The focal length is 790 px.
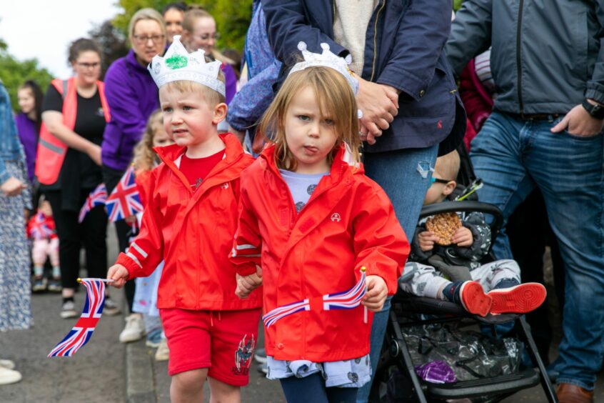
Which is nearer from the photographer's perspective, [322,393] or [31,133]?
[322,393]

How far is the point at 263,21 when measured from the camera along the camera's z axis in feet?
12.0

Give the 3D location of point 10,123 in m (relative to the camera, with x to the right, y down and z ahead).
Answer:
(-2.02, -0.54, 5.46)

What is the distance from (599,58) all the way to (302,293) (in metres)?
1.99

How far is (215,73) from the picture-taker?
3.53 meters

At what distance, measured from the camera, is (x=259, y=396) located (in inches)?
181

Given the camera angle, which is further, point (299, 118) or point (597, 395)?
point (597, 395)

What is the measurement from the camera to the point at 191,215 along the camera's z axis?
338 centimetres

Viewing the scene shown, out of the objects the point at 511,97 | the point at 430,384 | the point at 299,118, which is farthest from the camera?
the point at 511,97

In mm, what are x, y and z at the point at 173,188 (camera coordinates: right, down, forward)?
(-568, -55, 3467)

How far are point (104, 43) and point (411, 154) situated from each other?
930 inches

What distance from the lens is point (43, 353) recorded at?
240 inches

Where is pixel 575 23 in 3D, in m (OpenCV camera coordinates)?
(1.38, -0.90, 3.97)

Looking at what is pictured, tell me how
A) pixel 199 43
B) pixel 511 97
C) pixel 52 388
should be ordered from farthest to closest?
1. pixel 199 43
2. pixel 52 388
3. pixel 511 97

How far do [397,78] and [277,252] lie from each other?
0.85 metres

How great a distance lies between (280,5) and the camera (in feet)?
10.8

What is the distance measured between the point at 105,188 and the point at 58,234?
2.78ft

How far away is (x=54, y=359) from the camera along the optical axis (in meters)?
5.89

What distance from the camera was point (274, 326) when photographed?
2.88 metres

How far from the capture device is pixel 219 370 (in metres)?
3.40

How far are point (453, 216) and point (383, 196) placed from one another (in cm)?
107

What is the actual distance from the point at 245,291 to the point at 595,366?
2.01m

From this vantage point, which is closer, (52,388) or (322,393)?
(322,393)
